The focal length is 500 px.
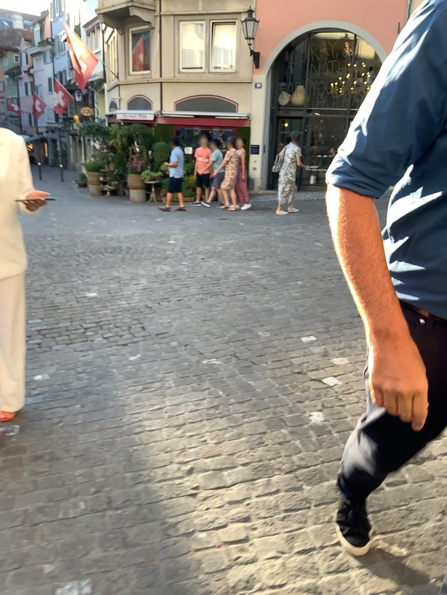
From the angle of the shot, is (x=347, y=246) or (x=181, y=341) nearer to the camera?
(x=347, y=246)

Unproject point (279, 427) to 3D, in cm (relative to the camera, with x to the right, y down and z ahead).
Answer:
(28, 67, 245)

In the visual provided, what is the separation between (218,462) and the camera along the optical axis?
2176mm

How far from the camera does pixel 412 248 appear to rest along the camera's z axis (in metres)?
0.99

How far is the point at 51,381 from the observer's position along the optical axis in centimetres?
302

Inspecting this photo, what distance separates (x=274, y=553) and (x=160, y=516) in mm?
449

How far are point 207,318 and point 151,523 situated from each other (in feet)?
7.72

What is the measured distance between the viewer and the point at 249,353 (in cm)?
338

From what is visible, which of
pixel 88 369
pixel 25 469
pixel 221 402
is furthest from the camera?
pixel 88 369

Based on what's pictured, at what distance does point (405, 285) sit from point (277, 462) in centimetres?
139

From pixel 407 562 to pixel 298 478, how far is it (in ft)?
1.77

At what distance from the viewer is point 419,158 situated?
3.03ft

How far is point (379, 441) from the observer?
1201 millimetres

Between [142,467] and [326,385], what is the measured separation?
1.21m

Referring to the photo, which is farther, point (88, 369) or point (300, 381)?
point (88, 369)

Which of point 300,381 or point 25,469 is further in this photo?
point 300,381

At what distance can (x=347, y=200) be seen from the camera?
3.10 feet

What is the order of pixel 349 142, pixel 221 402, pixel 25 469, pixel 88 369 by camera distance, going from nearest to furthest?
1. pixel 349 142
2. pixel 25 469
3. pixel 221 402
4. pixel 88 369

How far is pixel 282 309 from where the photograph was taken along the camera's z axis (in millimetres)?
4289

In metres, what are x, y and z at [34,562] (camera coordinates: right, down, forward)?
(-0.62, 0.90, 1.66)

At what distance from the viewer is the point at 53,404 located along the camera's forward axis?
2.72m

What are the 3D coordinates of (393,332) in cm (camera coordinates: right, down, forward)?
(31, 7, 89)

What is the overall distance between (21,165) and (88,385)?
4.30 ft
